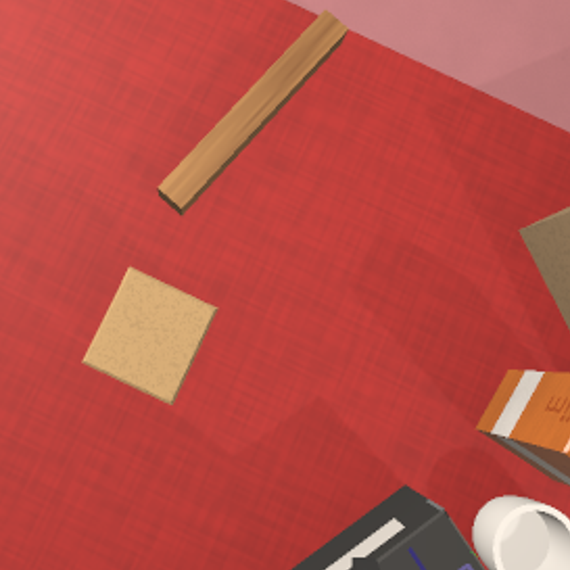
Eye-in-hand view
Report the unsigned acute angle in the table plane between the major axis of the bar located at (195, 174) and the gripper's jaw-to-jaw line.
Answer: 48°
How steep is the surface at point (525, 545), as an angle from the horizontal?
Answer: 0°
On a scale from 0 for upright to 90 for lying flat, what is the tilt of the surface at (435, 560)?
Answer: 90°
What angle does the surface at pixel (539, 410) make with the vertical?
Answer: 0°
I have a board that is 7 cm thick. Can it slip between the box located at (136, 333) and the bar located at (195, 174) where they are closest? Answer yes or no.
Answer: No
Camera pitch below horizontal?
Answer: 80°
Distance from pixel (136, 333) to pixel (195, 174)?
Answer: 8 cm
